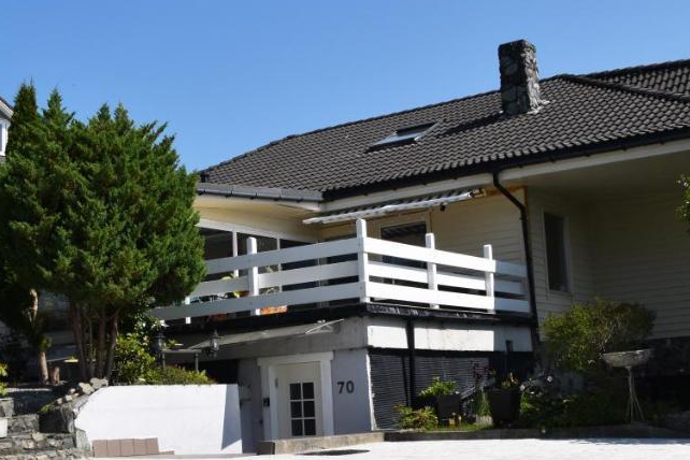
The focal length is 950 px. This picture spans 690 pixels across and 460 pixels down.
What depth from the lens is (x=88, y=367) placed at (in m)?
13.8

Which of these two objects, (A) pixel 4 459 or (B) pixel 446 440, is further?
(B) pixel 446 440

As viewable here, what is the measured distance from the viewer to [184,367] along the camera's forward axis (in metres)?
16.3

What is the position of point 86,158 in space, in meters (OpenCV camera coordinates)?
(-3.66, -1.01, 13.55)

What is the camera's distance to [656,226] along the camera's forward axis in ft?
65.6

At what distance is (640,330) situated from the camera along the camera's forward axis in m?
15.5

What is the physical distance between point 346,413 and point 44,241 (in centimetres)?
532

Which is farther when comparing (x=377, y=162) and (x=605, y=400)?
(x=377, y=162)

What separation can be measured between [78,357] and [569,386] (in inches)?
331

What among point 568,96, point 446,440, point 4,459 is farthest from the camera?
point 568,96

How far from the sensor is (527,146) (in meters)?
18.8

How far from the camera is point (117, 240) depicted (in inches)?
518

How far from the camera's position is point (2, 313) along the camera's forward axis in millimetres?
17081

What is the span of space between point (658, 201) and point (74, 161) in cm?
1244

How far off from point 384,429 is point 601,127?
7690 mm

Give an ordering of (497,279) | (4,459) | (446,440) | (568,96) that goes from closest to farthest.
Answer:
(4,459)
(446,440)
(497,279)
(568,96)

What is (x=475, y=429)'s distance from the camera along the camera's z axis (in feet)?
46.2

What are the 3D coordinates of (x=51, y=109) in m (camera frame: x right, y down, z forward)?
(-4.26, -1.75, 13.91)

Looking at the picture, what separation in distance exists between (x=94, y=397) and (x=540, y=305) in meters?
9.41

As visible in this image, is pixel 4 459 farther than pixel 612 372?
No

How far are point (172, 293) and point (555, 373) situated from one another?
6811mm

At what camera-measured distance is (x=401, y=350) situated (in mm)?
15482

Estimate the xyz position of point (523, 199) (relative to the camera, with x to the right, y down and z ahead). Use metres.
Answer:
(3.60, -0.61, 19.07)
